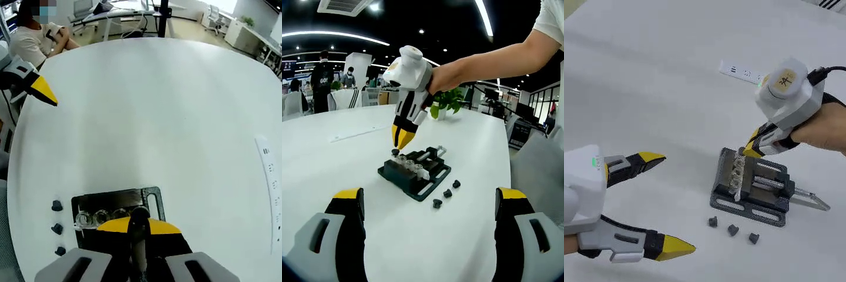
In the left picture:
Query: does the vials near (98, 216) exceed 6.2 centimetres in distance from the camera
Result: Yes.
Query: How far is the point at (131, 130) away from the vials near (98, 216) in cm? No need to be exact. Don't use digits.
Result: Fifteen centimetres.
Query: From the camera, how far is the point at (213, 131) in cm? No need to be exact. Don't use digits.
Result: Twenty-five centimetres.
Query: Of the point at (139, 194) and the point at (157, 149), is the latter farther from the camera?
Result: Yes.
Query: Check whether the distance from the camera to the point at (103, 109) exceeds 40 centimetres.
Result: No.
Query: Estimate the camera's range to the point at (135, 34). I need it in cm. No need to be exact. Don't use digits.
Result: One hundred thirty-nine centimetres.
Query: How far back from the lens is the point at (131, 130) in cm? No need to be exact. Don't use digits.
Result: Twenty-four centimetres.
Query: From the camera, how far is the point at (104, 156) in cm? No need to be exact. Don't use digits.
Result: Twenty-two centimetres.
